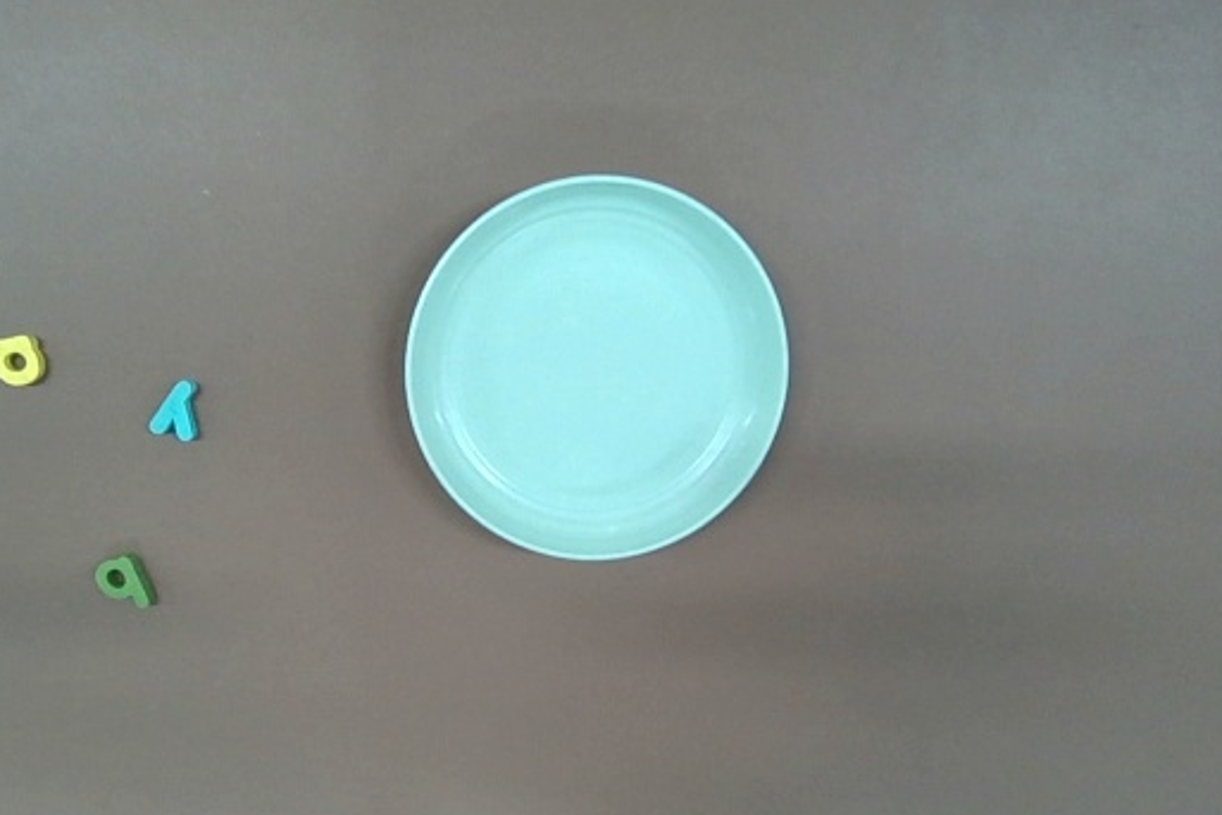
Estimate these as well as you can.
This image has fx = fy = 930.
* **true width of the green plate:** 0.199 m
